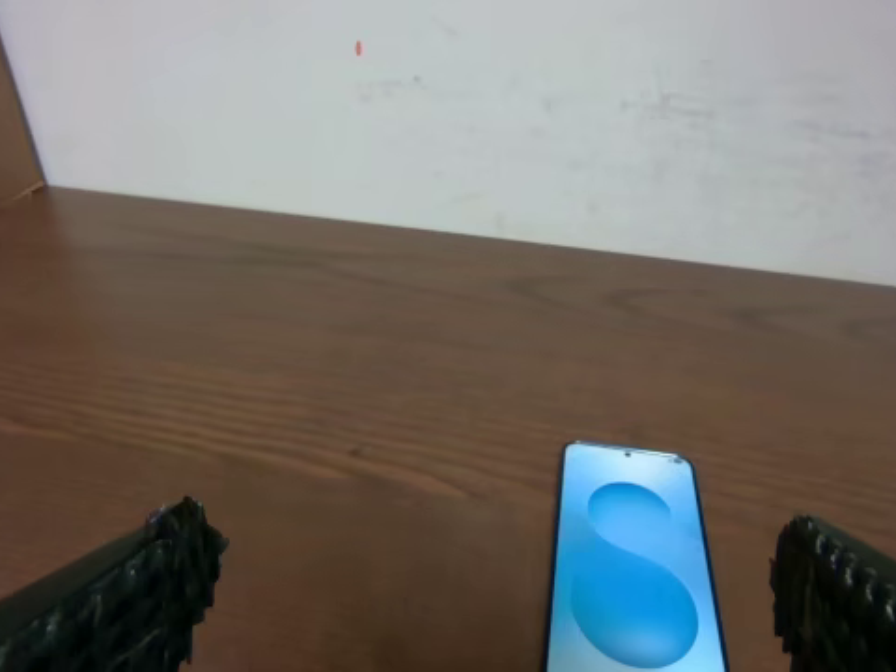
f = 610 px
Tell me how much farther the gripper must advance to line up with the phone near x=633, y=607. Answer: 11.5 centimeters
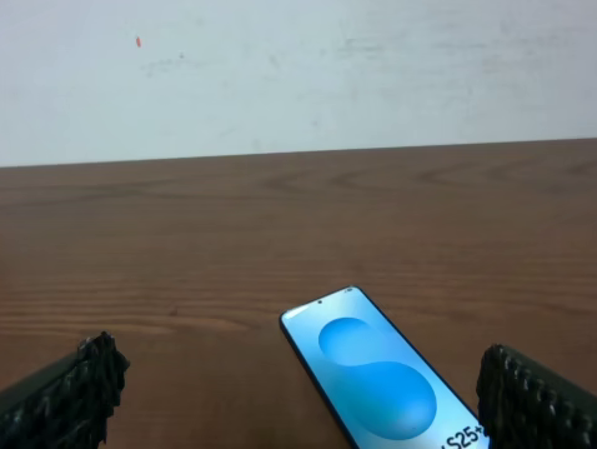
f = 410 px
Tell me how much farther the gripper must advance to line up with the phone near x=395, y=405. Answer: 10.7 centimeters
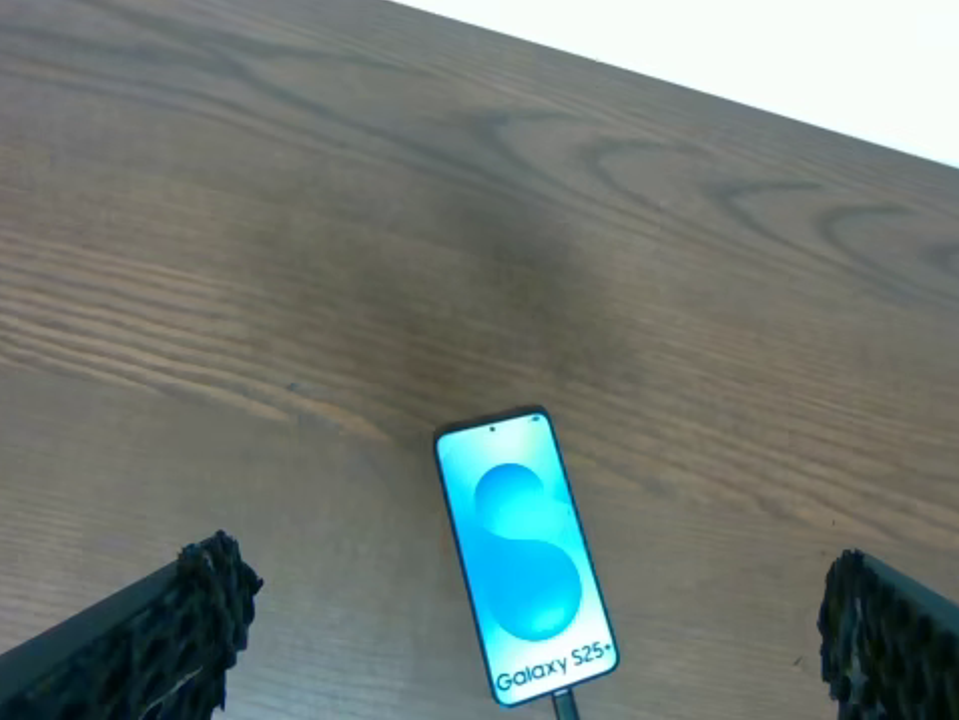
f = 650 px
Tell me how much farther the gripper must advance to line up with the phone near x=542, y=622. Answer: 19.5 centimeters
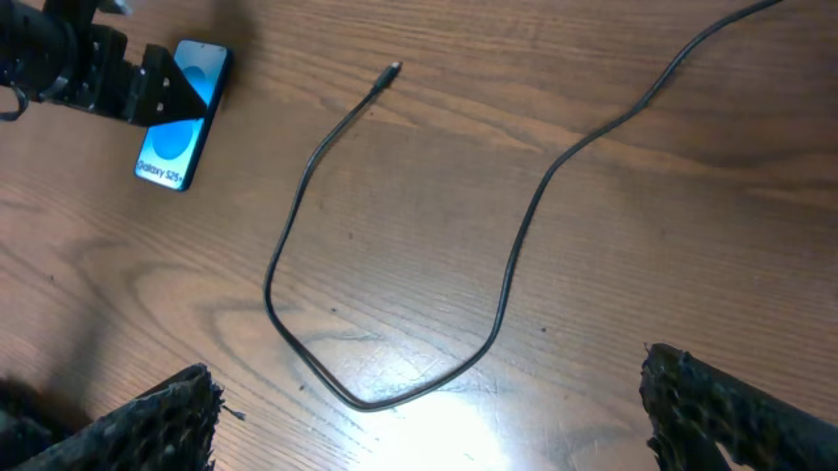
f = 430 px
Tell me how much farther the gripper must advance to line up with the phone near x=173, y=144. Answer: 36.0 centimeters
